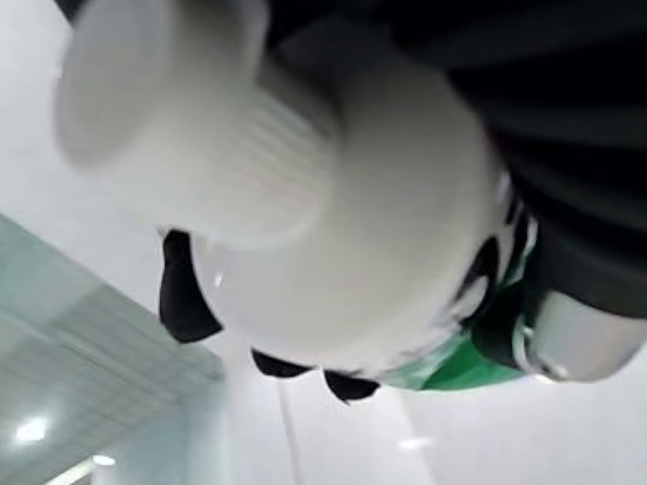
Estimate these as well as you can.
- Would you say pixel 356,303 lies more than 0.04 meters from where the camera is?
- Yes
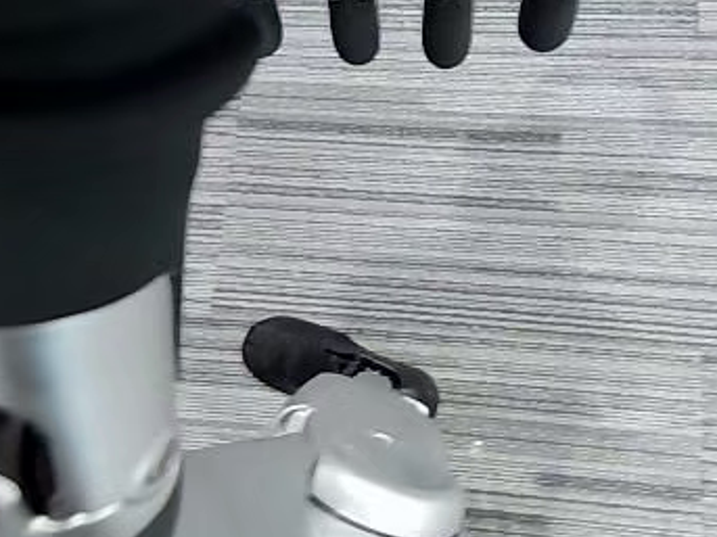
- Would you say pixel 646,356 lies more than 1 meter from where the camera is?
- No
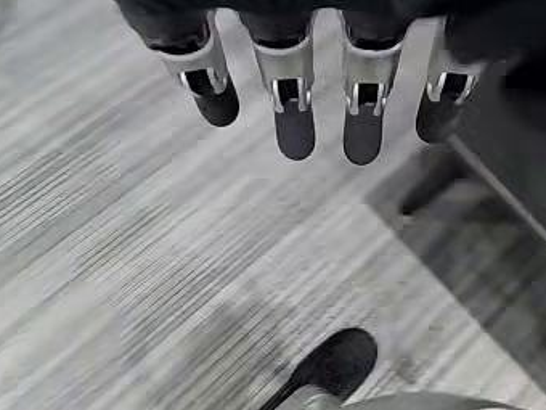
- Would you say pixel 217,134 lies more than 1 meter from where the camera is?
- No
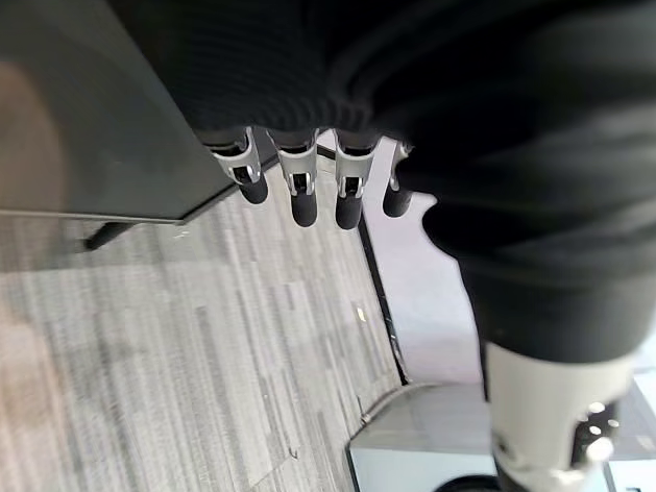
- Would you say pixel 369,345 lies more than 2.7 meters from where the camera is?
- No
